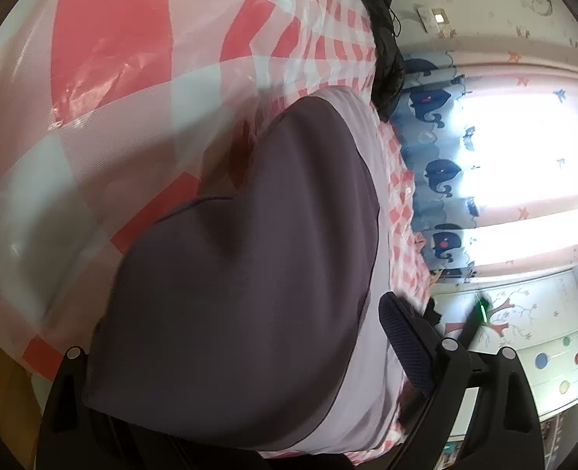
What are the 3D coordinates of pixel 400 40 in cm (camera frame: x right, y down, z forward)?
(49.0, -85.1, 69.8)

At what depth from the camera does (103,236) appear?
0.068 metres

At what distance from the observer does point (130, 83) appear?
5.7 cm

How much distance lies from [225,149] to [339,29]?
53.3 cm

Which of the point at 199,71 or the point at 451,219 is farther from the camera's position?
the point at 451,219

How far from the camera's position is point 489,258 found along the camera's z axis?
126.3 centimetres

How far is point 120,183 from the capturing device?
0.071m

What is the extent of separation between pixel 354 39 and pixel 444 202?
1.061m

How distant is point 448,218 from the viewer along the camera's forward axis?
1.225 metres

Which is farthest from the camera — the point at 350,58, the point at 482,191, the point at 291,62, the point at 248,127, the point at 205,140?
the point at 482,191

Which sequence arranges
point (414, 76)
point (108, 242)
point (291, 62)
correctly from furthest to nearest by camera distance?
point (414, 76), point (291, 62), point (108, 242)

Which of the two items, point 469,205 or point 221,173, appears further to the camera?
point 469,205

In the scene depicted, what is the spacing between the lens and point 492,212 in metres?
1.058

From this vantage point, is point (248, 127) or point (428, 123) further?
point (428, 123)

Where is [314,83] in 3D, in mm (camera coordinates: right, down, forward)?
(41, -245, 330)

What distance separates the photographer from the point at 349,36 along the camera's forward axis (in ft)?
1.499

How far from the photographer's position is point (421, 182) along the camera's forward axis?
1.159 meters

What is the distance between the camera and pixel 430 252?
144.0 cm

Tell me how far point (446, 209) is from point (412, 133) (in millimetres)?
515

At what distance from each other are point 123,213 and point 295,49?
263mm

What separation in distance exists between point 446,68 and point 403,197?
26.20 inches

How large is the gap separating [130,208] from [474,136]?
134.6 cm

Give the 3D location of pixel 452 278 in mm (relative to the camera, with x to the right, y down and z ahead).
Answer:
(1266, 338, 1514)
